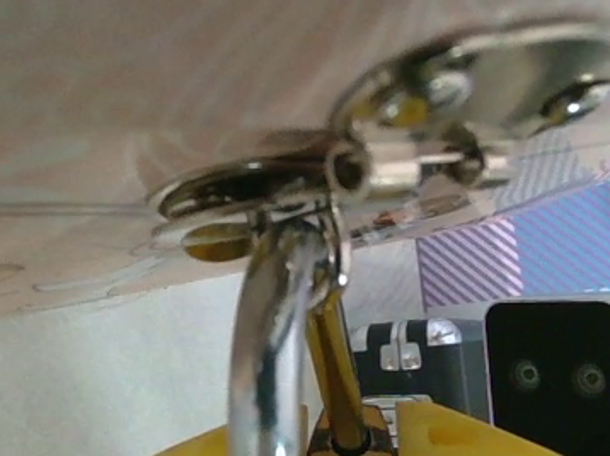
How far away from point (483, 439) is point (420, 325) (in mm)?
295

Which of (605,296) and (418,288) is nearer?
(605,296)

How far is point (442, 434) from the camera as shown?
0.264 feet

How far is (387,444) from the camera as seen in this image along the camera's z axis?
0.274 feet

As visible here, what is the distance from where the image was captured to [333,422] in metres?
0.083

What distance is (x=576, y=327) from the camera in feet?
0.574

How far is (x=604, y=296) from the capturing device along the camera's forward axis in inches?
6.93

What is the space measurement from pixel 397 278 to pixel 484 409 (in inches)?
5.37

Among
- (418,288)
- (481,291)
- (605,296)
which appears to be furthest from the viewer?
(481,291)

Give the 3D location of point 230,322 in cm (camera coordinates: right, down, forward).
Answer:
(-3.1, 3.9, 28.7)

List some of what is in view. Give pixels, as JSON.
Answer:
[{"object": "shiny hasp", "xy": [472, 99]}, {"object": "rounded steel shackle", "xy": [271, 405]}]

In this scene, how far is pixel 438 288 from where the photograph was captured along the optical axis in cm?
61.6

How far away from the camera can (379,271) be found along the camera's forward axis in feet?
1.536

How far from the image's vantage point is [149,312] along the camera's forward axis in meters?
0.239

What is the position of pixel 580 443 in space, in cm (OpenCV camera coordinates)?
(7.2, 5.6, 17.4)

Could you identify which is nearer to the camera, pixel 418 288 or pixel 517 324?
pixel 517 324

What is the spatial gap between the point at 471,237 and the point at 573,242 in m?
0.089

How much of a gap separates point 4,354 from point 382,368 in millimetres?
227
